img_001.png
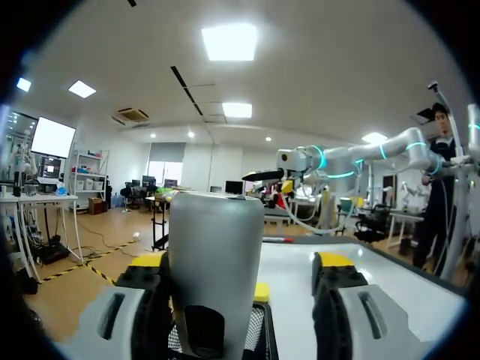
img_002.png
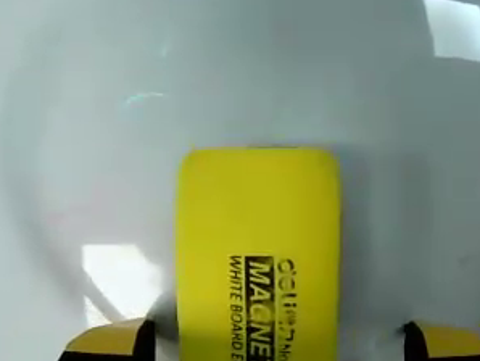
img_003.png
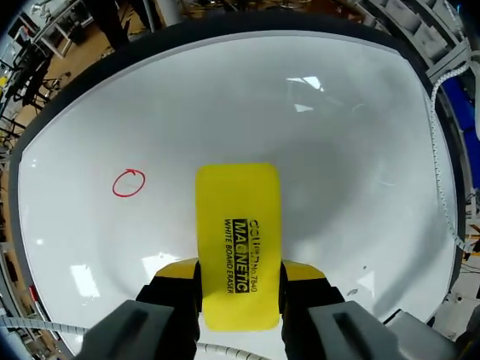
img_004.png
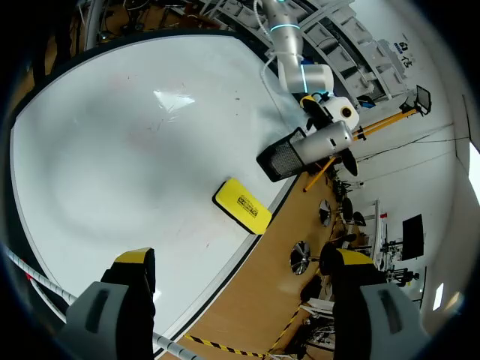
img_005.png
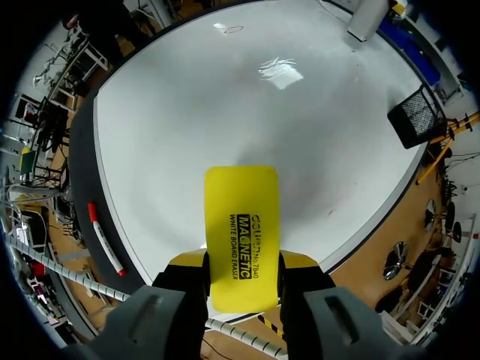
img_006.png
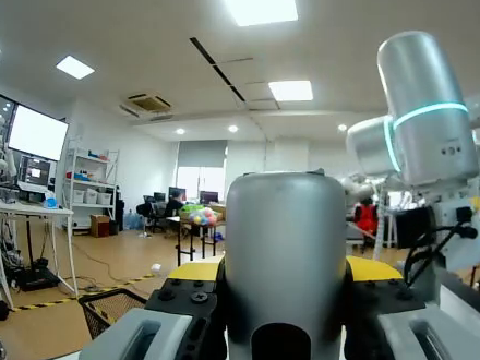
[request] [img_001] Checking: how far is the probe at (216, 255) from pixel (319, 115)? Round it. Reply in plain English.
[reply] Going straight from the probe at (216, 255) to pixel (319, 115) covers 3.6 m.
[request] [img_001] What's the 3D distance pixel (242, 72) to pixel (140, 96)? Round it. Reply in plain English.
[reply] From pixel (242, 72) to pixel (140, 96) it is 2.1 m.
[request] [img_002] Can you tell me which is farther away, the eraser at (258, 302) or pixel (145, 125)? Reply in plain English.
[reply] Of the two, the eraser at (258, 302) and pixel (145, 125), the farther is pixel (145, 125).
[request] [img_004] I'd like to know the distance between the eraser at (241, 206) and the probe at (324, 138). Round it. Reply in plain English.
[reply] distance from the eraser at (241, 206) to the probe at (324, 138) is roughly 0.2 m
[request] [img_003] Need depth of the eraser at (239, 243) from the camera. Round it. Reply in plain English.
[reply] The range from the camera to the eraser at (239, 243) is 0.1 m.
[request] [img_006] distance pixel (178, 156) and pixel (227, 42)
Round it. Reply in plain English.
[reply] Pixel (227, 42) lies at a distance from pixel (178, 156) of about 4.0 m.
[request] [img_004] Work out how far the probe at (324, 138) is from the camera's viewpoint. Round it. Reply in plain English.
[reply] The z-distance from the camera to the probe at (324, 138) is 0.2 m.
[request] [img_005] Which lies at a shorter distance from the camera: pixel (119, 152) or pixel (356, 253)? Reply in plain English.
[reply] From the camera's viewpoint, the closer of pixel (119, 152) and pixel (356, 253) is pixel (356, 253).
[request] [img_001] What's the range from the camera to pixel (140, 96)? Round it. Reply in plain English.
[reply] The depth at pixel (140, 96) is 2.3 m.
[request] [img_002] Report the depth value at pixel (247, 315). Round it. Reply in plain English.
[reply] Pixel (247, 315) lies at roughly 0.1 m from the camera.
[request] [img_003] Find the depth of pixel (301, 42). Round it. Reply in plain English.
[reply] Along the camera's viewing axis, pixel (301, 42) is 0.2 m out.
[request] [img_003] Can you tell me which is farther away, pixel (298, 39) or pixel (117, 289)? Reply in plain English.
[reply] Of the pair pixel (298, 39) and pixel (117, 289), the one farther out is pixel (298, 39).
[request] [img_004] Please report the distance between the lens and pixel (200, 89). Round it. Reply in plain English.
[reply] The estimated depth of pixel (200, 89) from the camera is 0.3 m.
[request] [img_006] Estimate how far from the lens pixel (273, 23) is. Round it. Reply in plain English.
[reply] The range from the camera to pixel (273, 23) is 1.9 m.
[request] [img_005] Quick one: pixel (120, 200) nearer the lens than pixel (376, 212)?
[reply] No.
